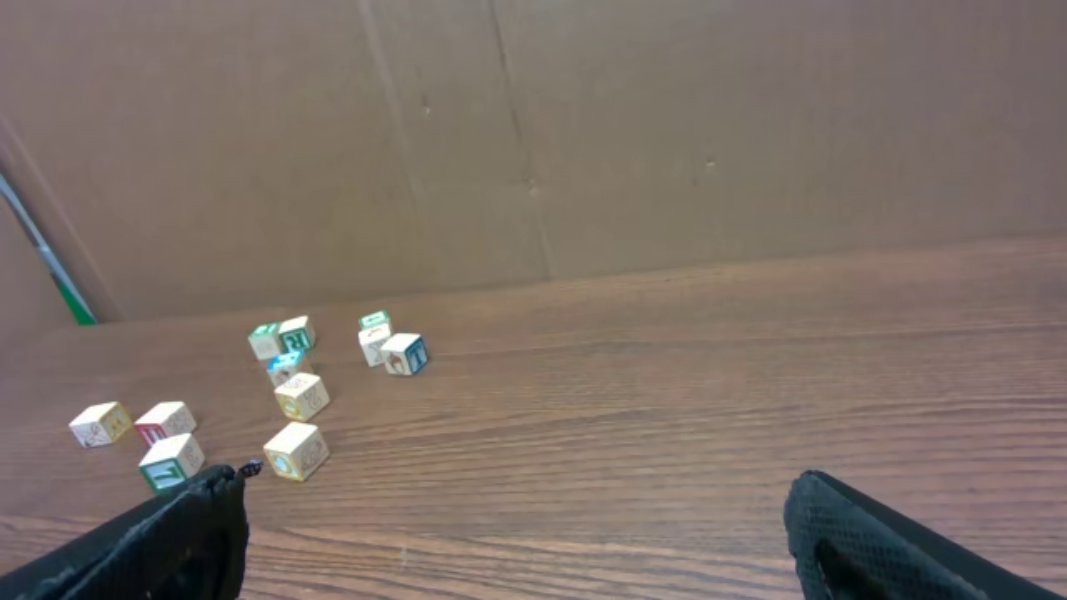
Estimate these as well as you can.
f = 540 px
The owl cube near (297, 450) — how wide is it in reality?
It measures about 43 mm.
